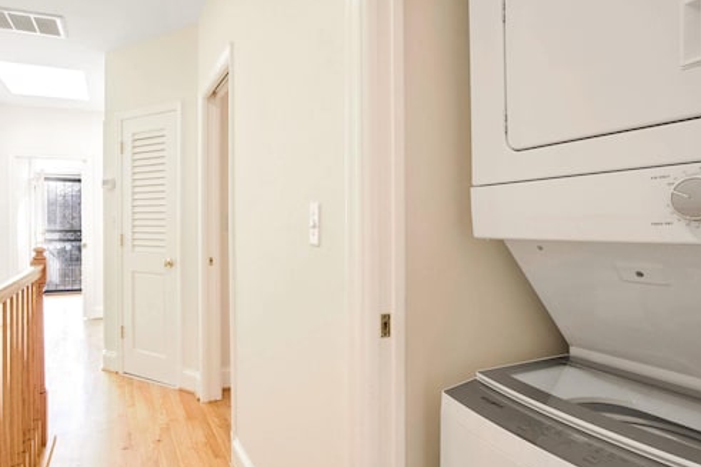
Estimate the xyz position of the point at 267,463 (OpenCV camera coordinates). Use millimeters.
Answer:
(-318, 877, 1895)

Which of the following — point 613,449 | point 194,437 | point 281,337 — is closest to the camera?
point 613,449

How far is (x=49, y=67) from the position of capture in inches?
172

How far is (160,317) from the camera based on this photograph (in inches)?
141

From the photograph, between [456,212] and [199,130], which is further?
[199,130]

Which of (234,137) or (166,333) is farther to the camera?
(166,333)

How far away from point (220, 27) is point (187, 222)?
1.40m

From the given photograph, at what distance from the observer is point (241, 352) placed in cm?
225

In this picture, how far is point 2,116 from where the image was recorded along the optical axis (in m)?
5.56

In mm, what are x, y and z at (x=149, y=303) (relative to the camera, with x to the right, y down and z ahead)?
(-1500, 519, 3641)

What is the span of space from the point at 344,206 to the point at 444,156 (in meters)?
0.28

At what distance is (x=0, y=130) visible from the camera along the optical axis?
555 centimetres

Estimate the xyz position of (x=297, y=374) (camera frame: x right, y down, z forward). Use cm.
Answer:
(-17, 46, 159)

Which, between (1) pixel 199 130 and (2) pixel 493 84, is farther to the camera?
(1) pixel 199 130

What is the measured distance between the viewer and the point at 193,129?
3.45m

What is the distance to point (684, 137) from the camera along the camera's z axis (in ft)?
2.37

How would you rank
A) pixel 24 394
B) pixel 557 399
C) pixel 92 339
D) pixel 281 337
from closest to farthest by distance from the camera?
pixel 557 399, pixel 281 337, pixel 24 394, pixel 92 339

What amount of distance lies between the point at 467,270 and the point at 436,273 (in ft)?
0.32

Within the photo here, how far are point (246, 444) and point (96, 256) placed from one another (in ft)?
15.2

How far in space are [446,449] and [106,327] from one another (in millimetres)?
3570

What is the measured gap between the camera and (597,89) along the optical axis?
838 mm

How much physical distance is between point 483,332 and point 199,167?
8.13 feet

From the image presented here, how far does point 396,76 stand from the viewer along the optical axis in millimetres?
1137
